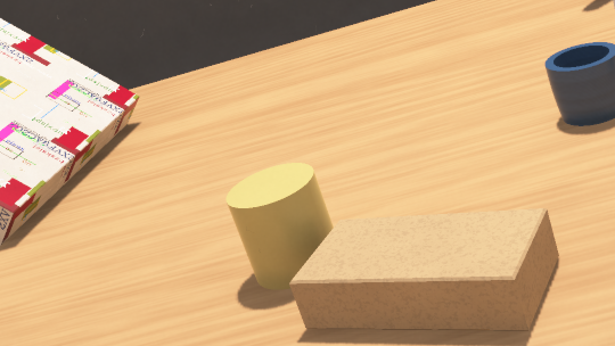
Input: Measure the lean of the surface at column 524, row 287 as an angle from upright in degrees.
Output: Approx. 0 degrees
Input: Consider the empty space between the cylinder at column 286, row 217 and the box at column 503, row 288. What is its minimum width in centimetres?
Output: Approx. 0.8cm
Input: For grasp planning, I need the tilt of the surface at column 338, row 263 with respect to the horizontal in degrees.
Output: Approx. 0 degrees
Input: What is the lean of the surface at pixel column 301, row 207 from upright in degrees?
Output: Approx. 0 degrees
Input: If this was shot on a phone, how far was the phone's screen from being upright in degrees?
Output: Approx. 22 degrees
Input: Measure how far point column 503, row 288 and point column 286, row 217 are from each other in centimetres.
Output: Approx. 9.3cm
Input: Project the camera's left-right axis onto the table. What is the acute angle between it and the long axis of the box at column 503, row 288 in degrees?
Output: Approx. 28 degrees
